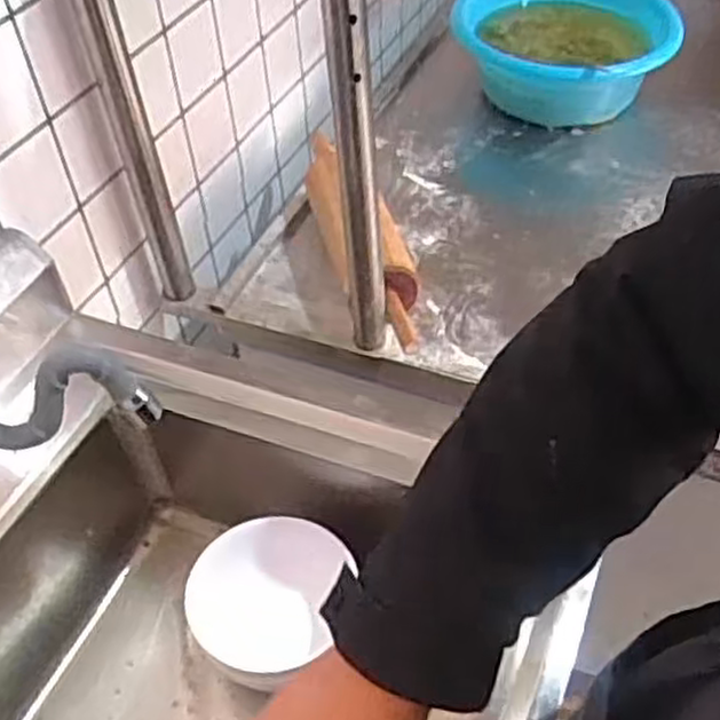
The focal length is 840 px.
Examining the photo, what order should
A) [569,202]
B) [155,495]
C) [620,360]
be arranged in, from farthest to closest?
[569,202]
[155,495]
[620,360]

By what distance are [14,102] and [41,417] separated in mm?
424

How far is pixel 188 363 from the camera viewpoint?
0.837 metres

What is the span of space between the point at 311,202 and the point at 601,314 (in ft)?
2.672

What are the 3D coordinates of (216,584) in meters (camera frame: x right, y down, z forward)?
(-0.126, 0.202, 0.752)

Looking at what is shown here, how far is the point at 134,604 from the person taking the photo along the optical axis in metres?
0.880

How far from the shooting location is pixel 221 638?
0.722m

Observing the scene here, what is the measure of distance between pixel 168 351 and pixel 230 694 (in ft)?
1.104

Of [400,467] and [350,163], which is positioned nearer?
[400,467]

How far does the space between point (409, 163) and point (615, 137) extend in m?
0.323

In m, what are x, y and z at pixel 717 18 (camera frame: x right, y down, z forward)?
(0.689, -0.653, 1.598)

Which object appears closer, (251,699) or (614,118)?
(251,699)

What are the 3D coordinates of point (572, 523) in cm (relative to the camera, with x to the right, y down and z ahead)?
(10.5, 8.1, 40.0)

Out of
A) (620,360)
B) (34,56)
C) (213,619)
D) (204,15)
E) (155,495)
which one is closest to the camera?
(620,360)

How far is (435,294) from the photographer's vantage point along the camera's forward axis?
105.3 cm

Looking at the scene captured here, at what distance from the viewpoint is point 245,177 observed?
1.277 meters

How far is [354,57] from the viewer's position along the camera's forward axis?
0.732m

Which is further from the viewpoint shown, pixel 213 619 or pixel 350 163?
pixel 350 163

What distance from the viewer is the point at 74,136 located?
899 mm

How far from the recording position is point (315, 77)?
4.454ft

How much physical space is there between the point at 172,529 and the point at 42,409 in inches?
17.71

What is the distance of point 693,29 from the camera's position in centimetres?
158.2

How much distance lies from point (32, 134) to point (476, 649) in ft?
2.163
